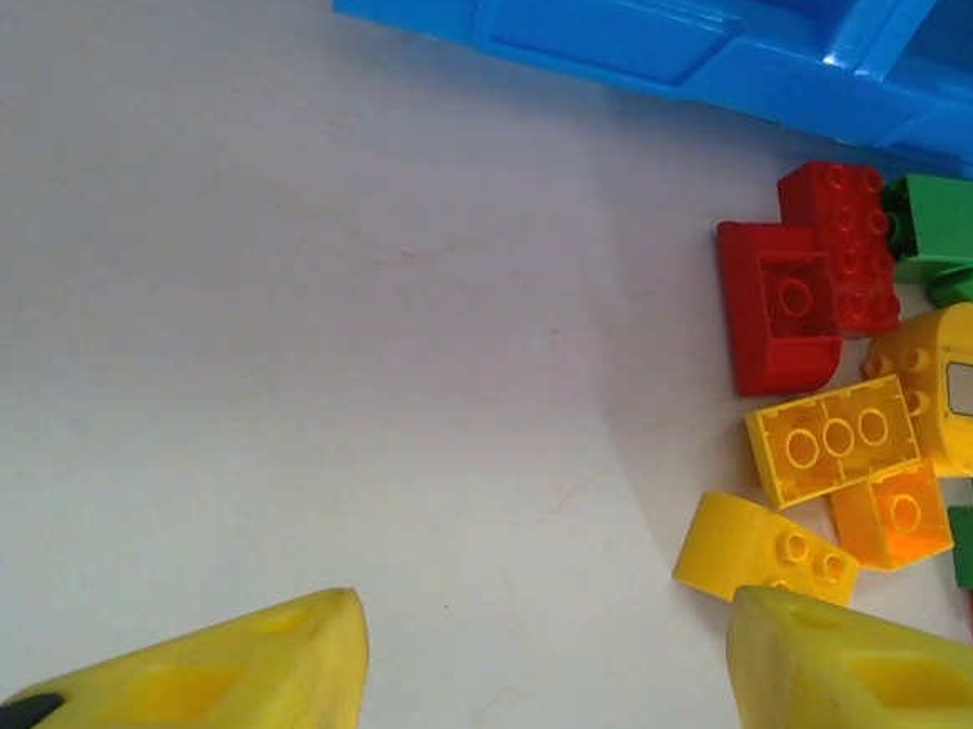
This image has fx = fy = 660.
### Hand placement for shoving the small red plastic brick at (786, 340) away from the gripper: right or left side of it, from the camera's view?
left

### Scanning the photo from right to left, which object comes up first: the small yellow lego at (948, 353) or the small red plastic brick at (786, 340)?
the small yellow lego

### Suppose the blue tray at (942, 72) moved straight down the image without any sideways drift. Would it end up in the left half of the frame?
no

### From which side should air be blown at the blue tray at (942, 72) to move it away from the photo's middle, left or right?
left

